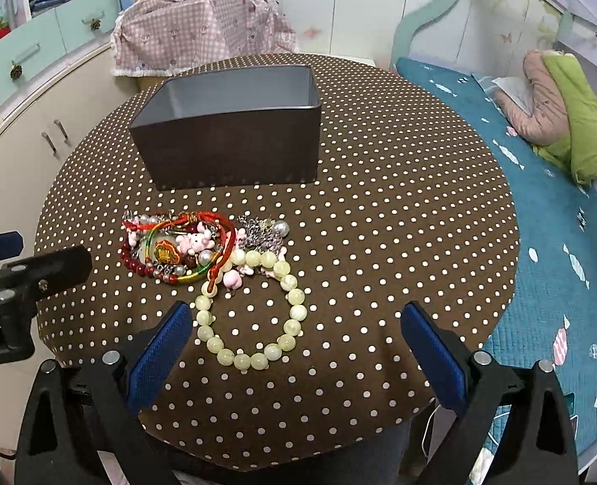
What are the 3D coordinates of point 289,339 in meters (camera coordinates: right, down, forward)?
(-0.005, 0.053, 0.136)

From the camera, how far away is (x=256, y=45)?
982 millimetres

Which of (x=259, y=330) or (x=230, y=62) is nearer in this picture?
(x=259, y=330)

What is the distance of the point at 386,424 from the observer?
0.111 meters

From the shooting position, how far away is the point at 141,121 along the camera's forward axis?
16.5 centimetres

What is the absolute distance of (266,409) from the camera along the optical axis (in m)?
0.118

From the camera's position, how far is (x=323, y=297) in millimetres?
155

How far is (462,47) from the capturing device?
3.280 feet

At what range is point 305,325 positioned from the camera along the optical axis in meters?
0.146

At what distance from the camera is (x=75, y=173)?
0.225 m

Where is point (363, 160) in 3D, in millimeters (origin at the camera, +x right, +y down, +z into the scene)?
(60, -75, 225)

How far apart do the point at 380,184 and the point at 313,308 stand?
0.391ft

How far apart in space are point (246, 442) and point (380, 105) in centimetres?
35.9

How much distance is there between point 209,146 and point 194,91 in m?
0.098

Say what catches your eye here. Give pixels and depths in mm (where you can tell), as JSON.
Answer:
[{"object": "teal cover", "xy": [550, 230]}, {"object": "round brown polka-dot table", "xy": [381, 230], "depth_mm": 182}, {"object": "pale green bead bracelet", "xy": [254, 315]}, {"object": "open grey box", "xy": [233, 124], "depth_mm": 157}, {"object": "cardboard box", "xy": [199, 36], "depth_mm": 666}]

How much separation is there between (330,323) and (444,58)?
173.1 cm

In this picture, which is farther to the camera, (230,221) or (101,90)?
(101,90)

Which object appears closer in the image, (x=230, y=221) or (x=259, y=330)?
(x=259, y=330)
